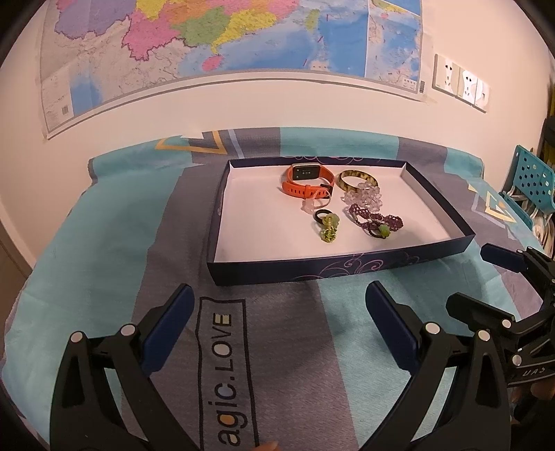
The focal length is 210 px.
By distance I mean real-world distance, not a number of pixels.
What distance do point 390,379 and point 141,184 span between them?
0.417 m

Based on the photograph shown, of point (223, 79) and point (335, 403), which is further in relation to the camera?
point (223, 79)

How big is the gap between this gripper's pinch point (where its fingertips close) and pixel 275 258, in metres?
0.066

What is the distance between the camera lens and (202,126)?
1.147 feet

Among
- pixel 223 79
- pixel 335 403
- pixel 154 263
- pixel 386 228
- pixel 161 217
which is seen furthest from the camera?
pixel 223 79

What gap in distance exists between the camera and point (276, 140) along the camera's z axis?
1.197 ft

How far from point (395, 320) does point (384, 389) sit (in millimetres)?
86

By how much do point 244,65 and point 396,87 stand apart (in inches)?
11.71

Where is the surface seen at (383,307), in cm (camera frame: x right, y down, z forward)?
(5.0, 4.0, 8.8)

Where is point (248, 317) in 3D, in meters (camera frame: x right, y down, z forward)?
(-0.024, 0.072, 0.154)

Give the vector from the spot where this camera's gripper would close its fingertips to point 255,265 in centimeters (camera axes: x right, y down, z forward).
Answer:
(-1.8, -0.3, 2.7)

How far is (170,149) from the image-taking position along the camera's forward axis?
34.9 centimetres

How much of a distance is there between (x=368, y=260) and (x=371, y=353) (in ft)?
0.257

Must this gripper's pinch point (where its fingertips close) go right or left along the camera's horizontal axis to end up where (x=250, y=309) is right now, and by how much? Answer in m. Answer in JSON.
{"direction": "left", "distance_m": 0.022}

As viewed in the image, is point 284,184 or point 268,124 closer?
point 284,184

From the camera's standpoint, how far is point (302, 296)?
169 mm

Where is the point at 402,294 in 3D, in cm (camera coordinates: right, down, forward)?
(11.3, 6.4, 16.5)

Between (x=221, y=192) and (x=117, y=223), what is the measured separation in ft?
0.520

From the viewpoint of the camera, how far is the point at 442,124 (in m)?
0.362

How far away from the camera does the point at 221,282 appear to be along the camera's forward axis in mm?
170

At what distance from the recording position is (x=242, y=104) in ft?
1.097

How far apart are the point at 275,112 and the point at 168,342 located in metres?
0.377

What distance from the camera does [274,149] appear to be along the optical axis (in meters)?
0.374

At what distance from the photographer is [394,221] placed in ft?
0.752

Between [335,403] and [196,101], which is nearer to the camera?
[335,403]

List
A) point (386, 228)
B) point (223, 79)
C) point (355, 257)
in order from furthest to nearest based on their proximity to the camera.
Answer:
point (223, 79)
point (386, 228)
point (355, 257)

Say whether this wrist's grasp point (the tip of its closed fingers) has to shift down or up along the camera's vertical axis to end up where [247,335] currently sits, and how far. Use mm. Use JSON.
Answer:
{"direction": "down", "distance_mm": 48}
